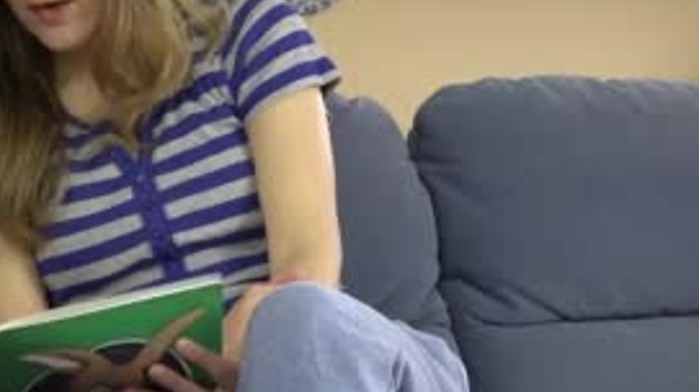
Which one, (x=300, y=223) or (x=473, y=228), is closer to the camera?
(x=300, y=223)

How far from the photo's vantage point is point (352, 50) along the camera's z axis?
17.8 feet

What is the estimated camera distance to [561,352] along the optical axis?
2834 mm

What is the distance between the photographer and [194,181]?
2348mm

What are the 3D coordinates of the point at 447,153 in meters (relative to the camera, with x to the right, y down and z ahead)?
(0.12, -0.05, 2.89)

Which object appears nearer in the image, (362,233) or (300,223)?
(300,223)

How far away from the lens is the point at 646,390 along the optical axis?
2854 millimetres

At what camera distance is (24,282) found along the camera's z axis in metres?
2.37

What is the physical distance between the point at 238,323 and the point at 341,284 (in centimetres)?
43

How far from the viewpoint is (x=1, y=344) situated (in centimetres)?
191

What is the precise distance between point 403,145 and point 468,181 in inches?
3.7

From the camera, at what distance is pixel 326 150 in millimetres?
2354

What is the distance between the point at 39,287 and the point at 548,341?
702mm

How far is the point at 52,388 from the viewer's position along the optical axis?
2.03 m

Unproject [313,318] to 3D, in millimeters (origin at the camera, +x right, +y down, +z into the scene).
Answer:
(-28, 95, 1854)

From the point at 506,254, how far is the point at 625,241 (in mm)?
159

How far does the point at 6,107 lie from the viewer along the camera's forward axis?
2413 millimetres

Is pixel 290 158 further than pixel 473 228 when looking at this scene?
No

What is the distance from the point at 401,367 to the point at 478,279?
93cm

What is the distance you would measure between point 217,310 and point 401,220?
74cm

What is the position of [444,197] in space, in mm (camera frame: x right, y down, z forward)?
(114, 2, 2870)
